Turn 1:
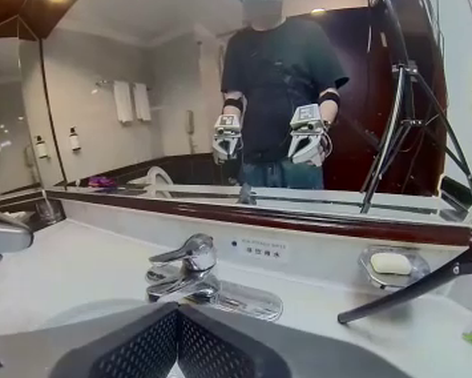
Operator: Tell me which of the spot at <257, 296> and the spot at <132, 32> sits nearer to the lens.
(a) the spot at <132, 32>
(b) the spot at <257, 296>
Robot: b
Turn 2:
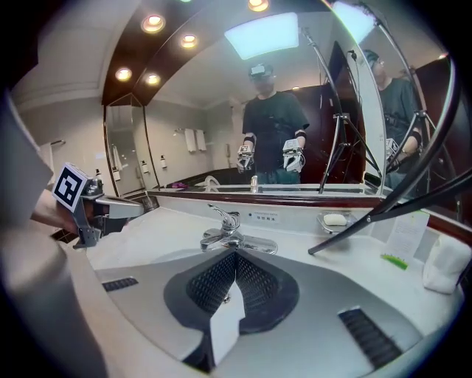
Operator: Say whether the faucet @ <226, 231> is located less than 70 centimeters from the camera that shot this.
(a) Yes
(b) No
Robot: a
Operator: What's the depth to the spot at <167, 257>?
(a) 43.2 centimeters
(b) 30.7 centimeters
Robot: b
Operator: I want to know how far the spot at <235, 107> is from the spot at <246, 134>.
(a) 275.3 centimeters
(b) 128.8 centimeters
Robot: b
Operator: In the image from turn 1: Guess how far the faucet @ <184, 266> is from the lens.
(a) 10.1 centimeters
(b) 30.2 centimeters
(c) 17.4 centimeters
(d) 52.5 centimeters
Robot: b
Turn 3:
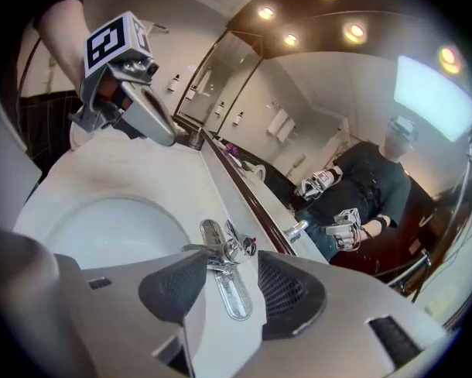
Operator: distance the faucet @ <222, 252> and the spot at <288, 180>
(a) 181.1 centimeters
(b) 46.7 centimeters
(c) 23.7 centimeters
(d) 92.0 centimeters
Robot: a
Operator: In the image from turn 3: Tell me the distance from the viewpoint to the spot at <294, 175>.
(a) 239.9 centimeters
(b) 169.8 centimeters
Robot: b
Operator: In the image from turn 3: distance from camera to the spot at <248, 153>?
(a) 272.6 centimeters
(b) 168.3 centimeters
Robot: b
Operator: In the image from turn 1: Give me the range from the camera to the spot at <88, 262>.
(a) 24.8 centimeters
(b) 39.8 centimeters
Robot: b
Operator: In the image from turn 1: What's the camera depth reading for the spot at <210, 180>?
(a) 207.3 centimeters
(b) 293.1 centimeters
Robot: a
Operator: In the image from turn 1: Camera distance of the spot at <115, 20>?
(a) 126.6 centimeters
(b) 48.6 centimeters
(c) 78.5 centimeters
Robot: a
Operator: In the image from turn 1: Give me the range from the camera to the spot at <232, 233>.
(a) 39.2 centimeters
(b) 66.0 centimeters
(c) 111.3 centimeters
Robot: a
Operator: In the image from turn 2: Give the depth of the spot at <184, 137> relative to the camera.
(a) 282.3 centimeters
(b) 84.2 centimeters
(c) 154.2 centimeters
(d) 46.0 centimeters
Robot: c
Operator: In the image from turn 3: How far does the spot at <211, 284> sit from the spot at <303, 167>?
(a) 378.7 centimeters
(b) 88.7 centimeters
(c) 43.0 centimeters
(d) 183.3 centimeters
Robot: d
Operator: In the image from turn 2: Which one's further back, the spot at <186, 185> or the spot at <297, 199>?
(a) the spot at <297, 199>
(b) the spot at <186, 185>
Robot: b
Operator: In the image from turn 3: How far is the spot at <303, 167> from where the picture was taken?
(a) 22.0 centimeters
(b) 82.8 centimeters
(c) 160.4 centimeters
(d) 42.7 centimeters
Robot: c
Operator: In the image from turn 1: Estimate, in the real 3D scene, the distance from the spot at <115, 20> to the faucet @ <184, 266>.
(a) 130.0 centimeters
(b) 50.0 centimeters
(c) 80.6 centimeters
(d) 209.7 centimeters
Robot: d
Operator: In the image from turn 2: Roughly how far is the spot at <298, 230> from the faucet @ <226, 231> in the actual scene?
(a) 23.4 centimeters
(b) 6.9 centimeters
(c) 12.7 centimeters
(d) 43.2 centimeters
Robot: a
